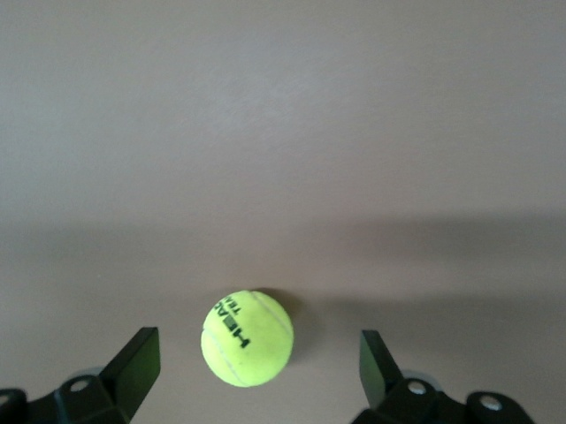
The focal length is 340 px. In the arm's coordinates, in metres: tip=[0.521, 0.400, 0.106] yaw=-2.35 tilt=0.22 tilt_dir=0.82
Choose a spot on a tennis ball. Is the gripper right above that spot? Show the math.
Tennis ball: pixel (246, 339)
Going straight down, the gripper lands at: (302, 270)
Error right in the image ≈ -0.032 m
Error up in the image ≈ -0.037 m
Image right, in the arm's axes = (cos(yaw), sin(yaw)) = (cos(-2.35), sin(-2.35)) = (-0.703, -0.711)
Image up, in the arm's axes = (-sin(yaw), cos(yaw)) = (0.711, -0.703)
Move = error right * image right + error up * image up = -0.032 * (-0.703, -0.711) + (-0.037) * (0.711, -0.703) = (-0.004, 0.049) m
Goal = tip + move = (0.521, 0.400) + (-0.004, 0.049) = (0.517, 0.449) m
Distance to move = sqrt((-0.004)^2 + 0.049^2) = 0.049 m
Lined up (within 0.02 m)? 0.049 >= 0.02, so no
